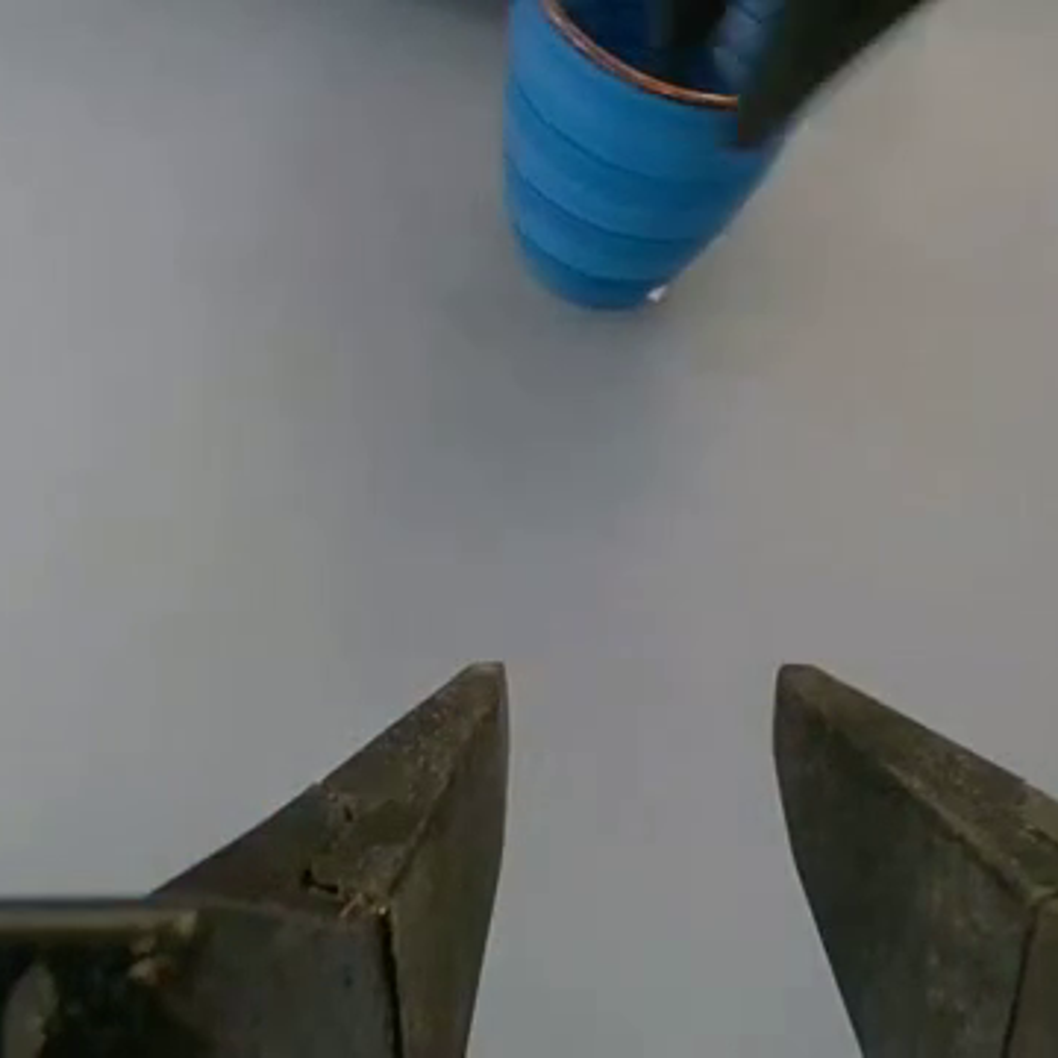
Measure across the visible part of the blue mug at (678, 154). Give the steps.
True span: about 7.7 cm
Edges: (506, 154), (774, 154)
Span in the image = 774 - 506 = 268 px
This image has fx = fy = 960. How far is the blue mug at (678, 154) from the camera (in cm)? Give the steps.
Depth = focal length * true span / span in the image = 960 * 7.7 / 268 = 27.6 cm
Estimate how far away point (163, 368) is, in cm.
28.3
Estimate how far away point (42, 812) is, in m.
0.23
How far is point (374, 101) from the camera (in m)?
0.34
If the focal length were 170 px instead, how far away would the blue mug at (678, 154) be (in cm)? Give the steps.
Depth = focal length * true span / span in the image = 170 * 7.7 / 268 = 4.9 cm
